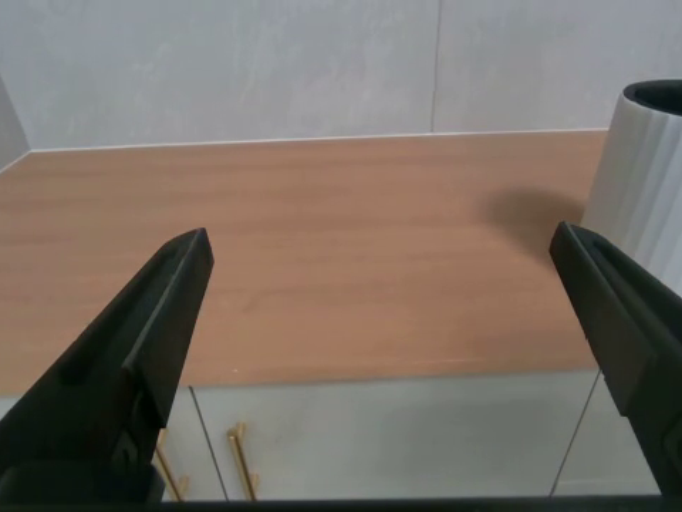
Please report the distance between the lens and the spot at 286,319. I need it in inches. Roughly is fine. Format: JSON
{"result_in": 19}
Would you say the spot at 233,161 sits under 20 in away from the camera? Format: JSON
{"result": false}
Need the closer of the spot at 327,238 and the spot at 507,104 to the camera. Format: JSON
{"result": "spot at 327,238"}
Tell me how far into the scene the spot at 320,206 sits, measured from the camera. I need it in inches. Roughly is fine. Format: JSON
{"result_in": 26}
